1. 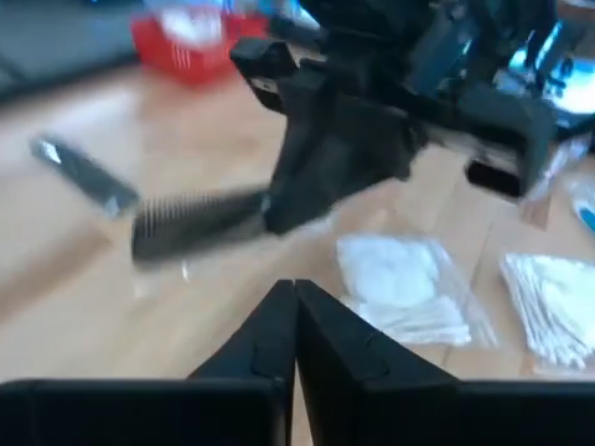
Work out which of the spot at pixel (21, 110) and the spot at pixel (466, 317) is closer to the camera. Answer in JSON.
{"value": "spot at pixel (466, 317)"}
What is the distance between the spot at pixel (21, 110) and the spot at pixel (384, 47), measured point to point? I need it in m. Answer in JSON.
{"value_m": 0.370}
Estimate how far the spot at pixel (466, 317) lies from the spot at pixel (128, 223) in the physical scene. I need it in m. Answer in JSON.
{"value_m": 0.256}
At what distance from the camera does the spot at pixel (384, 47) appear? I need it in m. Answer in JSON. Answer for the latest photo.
{"value_m": 0.198}
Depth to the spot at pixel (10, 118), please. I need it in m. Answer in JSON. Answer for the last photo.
{"value_m": 0.369}
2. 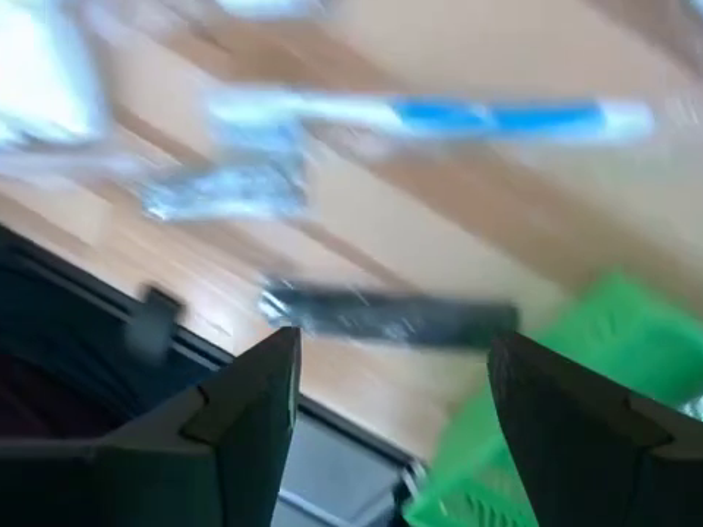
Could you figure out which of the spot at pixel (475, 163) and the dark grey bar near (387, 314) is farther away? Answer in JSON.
{"value": "dark grey bar near (387, 314)"}
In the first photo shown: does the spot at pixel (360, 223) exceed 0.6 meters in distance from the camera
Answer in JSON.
{"value": false}
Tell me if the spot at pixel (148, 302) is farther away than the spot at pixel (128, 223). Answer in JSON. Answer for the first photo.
{"value": false}
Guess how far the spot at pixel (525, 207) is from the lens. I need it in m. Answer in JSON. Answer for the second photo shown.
{"value_m": 0.192}
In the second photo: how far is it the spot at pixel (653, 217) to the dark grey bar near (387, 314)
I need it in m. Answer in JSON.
{"value_m": 0.119}
